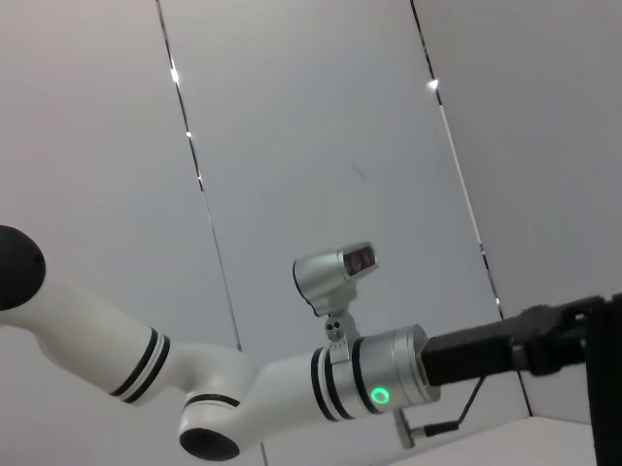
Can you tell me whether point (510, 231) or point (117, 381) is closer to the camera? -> Point (117, 381)
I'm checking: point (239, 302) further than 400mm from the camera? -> Yes
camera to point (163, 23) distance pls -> About 893mm
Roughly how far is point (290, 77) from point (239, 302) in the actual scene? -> About 359mm
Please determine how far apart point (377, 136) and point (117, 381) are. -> About 598mm
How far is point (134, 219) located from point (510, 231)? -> About 548mm
